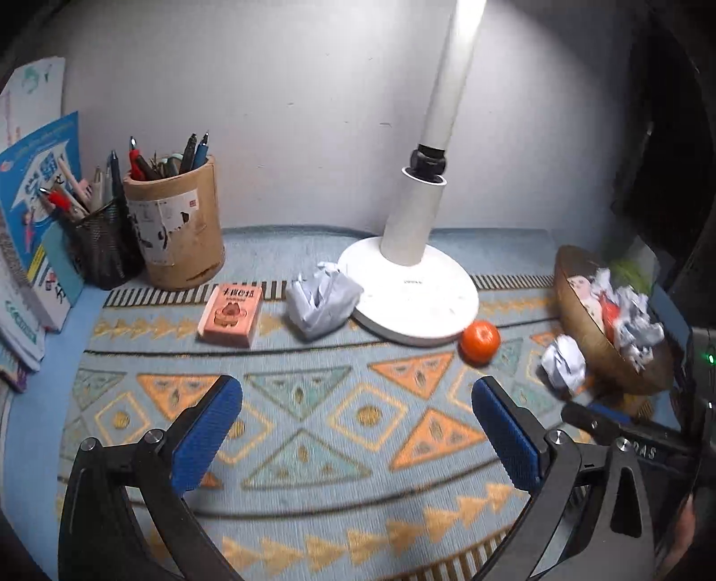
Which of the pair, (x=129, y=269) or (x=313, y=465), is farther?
(x=129, y=269)

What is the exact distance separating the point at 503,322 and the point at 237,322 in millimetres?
275

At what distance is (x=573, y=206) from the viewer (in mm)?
388

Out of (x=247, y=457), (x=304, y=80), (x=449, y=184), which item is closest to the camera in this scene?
(x=247, y=457)

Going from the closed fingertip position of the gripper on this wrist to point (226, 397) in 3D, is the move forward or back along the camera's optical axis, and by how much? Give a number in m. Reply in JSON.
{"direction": "back", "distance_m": 0.040}

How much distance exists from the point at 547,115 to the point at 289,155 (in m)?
0.37

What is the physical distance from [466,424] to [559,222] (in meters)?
0.45

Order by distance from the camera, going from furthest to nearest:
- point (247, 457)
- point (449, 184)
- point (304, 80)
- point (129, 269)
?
point (449, 184)
point (129, 269)
point (304, 80)
point (247, 457)

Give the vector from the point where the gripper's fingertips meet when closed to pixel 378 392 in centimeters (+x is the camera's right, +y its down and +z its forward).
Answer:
(1.8, 3.8, 7.3)

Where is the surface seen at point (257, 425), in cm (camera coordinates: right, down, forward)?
(-6.8, 8.9, 16.9)

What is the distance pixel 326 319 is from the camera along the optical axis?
8.55 inches

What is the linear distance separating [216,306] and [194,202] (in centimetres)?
9.4

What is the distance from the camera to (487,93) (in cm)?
23.7

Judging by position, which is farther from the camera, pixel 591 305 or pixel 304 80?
pixel 591 305

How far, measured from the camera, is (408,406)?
0.20 metres

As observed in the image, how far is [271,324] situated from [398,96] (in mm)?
271

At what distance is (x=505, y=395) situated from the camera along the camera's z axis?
0.274 ft

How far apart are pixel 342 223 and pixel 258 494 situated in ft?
1.00

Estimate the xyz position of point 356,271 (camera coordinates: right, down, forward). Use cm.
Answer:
(0.2, -2.6, 27.7)

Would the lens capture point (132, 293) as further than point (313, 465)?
Yes

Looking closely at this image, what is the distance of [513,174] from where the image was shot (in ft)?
1.07

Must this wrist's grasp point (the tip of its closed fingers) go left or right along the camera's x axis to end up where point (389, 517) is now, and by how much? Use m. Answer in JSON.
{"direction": "right", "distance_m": 0.022}

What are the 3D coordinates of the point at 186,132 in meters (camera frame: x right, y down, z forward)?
(-0.179, -0.177, 0.212)

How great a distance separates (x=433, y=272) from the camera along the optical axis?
0.30 m

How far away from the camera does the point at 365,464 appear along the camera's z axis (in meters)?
0.16

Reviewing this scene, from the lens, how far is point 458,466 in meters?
0.17

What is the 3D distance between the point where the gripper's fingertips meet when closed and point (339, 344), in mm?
102
